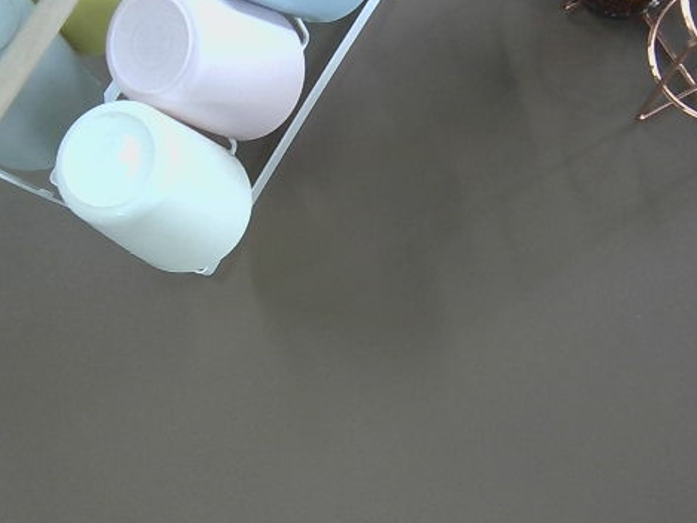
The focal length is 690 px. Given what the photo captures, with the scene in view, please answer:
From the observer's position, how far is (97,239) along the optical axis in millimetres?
475

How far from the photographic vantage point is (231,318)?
0.456 meters

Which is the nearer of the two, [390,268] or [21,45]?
[21,45]

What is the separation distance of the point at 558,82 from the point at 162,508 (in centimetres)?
37.3

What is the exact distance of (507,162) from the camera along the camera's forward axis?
44.2cm

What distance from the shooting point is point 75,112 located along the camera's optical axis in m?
0.378

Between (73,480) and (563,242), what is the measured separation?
0.349m

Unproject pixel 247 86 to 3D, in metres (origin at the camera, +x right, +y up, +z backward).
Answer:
(-0.050, 0.086, -0.340)

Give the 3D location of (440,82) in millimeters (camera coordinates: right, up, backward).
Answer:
(61, 119, -456)

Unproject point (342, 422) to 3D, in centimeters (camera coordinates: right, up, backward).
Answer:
(-0.4, -10.1, -43.6)

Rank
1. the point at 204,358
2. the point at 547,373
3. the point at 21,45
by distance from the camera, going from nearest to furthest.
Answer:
the point at 21,45
the point at 547,373
the point at 204,358

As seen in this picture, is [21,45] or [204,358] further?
[204,358]

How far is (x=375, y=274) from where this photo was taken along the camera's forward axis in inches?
17.54

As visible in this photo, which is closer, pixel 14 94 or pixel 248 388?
pixel 14 94

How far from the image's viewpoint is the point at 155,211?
305mm

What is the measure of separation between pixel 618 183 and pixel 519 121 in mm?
74

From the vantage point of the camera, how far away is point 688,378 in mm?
408

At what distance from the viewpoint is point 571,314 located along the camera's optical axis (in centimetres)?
42.4

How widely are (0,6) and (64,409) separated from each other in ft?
0.847

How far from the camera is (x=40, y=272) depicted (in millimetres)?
476

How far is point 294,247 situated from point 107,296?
132mm

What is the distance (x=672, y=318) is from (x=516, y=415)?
0.110 metres

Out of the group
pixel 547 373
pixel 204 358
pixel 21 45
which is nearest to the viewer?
pixel 21 45
